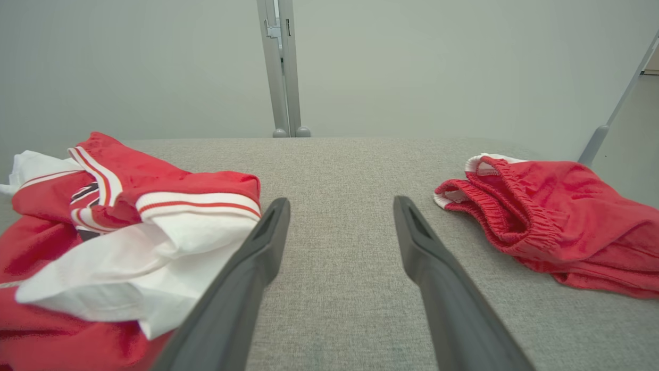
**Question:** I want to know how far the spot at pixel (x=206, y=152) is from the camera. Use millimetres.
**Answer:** 344 mm

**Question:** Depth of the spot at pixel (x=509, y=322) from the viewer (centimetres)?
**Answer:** 16.6 cm

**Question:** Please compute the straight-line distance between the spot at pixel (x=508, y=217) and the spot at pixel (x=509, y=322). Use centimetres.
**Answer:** 7.7 cm

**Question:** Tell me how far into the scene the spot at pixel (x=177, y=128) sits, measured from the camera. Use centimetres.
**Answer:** 65.9 cm

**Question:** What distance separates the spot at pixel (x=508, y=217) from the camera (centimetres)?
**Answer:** 20.3 cm

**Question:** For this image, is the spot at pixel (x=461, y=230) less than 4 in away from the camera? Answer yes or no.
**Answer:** no

